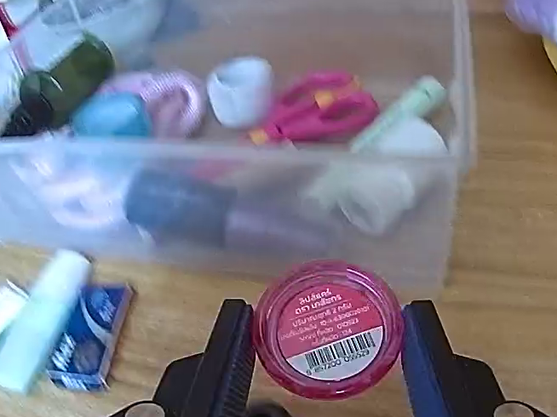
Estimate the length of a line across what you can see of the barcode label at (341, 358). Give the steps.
Actual size: about 1.8 cm
Opposite edges: (303, 372), (378, 346)
Apparent size = sqrt((378 - 303)^2 + (372 - 346)^2) = 79 px
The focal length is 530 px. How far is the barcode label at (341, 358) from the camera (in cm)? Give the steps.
Distance from the camera = focal length * actual size / apparent size = 530 * 1.8 / 79 = 12.1 cm
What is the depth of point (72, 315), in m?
0.206
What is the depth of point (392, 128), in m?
0.233
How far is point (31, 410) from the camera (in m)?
0.180
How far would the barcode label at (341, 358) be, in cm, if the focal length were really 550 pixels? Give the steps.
Distance from the camera = focal length * actual size / apparent size = 550 * 1.8 / 79 = 12.5 cm
